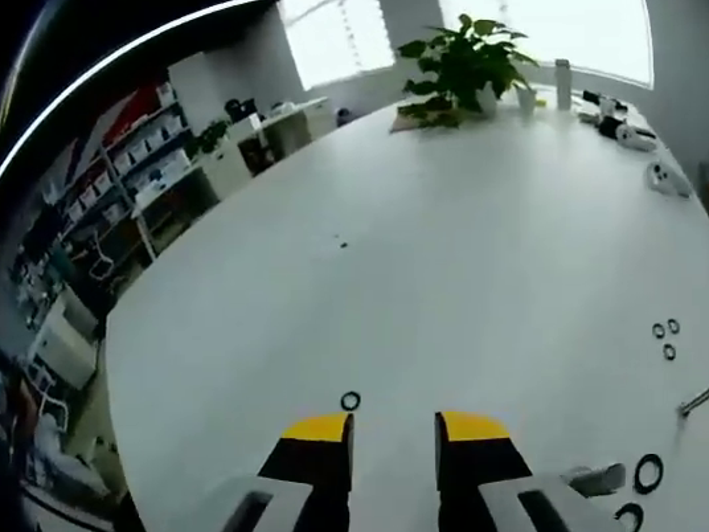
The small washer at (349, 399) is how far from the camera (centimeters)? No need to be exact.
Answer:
Roughly 23 cm.
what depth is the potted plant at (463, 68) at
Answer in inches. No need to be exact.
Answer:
Roughly 23 in.
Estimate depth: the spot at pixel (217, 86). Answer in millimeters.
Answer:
Roughly 3738 mm.
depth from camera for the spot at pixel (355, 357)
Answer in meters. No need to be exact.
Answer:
Roughly 0.26 m.
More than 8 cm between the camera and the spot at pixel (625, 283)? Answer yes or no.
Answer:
Yes.
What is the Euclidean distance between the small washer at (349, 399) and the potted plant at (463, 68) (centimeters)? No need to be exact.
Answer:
Roughly 81 cm.
